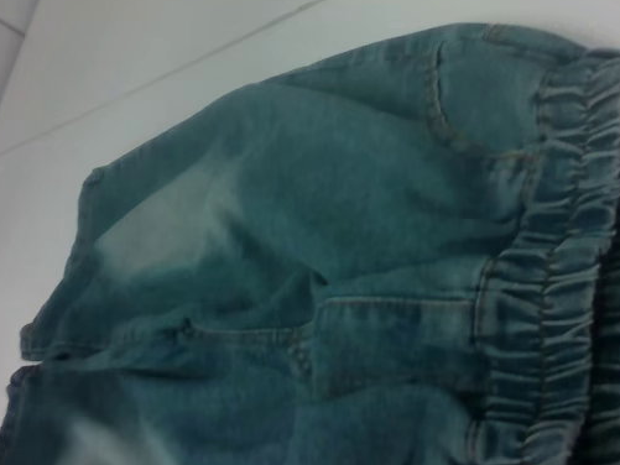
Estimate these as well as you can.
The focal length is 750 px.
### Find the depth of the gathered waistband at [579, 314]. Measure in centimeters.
28.4 centimeters

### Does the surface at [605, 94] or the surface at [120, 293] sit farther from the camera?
the surface at [120, 293]

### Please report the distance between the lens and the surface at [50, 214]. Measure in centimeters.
73.0 centimeters

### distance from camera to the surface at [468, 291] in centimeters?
31.0 centimeters

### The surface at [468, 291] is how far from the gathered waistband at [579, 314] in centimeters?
4.4 centimeters

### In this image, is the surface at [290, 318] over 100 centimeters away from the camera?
nope

